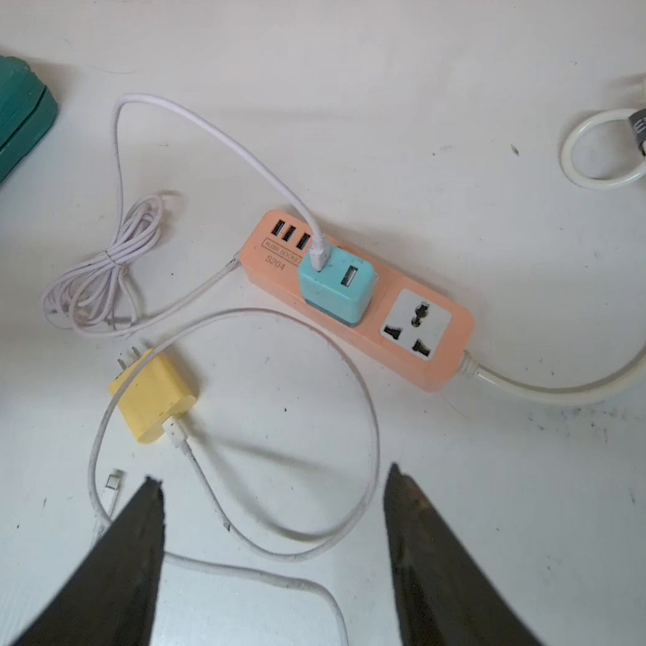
1. Relative to where the hand is now, is the yellow charger at x=158, y=397 left or right?
left
2. Relative to where the hand is now, is the teal adapter at x=337, y=282 left or right?
right
3. Relative to where the hand is now, is the pink power strip at x=442, y=353 left or right?
right
4. Distance the end effector must still advance to draw level with the pink power strip at x=442, y=353, in centimeters? Number only.
14.3
5. Along the direction of approach, how far does the yellow charger at x=158, y=397 lie ahead of the tips, in centimeters? Number only.
15.0
6. Still short of the teal adapter at x=337, y=282 after the jaws advance 30 cm straight ahead? Write 1 for yes and 0 for no.
0
